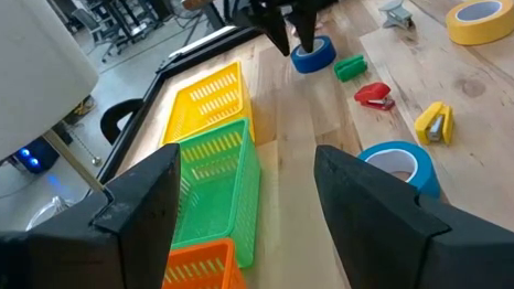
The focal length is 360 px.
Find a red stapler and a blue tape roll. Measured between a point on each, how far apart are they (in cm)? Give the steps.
Red stapler: at (372, 97), depth ~ 37.1 cm
Blue tape roll: at (309, 62), depth ~ 50.8 cm
Offset in the image plane ~ 6.2 cm
Depth offset = 50.8 - 37.1 = 13.7 cm
Distance = sqrt(offset in the image plane**2 + depth offset**2) = sqrt(6.2**2 + 13.7**2) = 15.0 cm
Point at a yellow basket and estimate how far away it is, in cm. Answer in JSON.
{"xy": [211, 103], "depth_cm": 54.9}
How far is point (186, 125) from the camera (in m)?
0.518
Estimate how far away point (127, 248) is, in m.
0.063
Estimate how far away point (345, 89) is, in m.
0.436
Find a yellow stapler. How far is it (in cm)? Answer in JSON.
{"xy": [434, 124], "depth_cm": 30.3}
